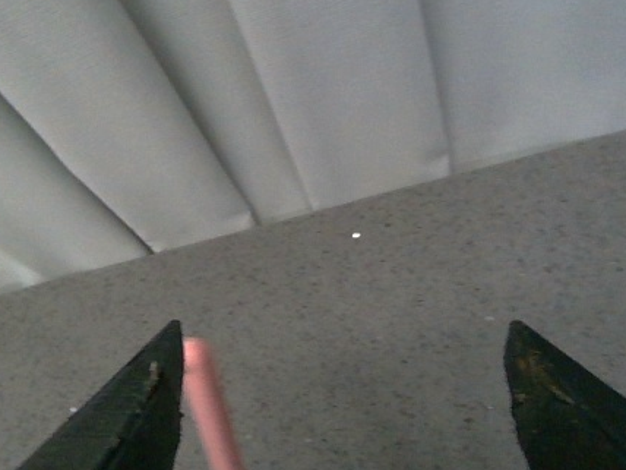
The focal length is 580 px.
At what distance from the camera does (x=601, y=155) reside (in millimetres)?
373

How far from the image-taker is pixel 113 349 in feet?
1.299

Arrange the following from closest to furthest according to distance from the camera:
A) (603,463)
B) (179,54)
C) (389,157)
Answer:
(603,463), (179,54), (389,157)

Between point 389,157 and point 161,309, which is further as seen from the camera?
point 161,309

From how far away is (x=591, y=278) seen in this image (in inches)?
13.08

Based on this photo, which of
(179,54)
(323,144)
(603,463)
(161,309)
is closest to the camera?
(603,463)

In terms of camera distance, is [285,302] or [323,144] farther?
[285,302]

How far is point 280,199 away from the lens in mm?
413

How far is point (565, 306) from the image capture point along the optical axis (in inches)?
12.92

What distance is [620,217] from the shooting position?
34.7cm

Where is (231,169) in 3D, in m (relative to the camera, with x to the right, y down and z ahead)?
(-0.055, -0.045, 0.391)

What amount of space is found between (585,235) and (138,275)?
0.983ft

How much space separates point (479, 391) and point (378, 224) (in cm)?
12.6

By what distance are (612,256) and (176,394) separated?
0.305m

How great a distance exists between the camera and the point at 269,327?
1.221 feet

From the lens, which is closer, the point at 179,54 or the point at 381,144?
the point at 179,54

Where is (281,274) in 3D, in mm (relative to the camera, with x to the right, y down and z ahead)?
(-21, 26, 391)

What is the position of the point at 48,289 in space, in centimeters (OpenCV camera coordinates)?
(-20.4, 4.2, 44.3)

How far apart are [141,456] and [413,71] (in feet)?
0.935

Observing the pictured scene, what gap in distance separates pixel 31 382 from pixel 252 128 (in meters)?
0.235

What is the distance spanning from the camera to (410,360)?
335 mm

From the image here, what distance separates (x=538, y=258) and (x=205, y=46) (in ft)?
0.744

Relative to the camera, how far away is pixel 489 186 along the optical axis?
1.260ft
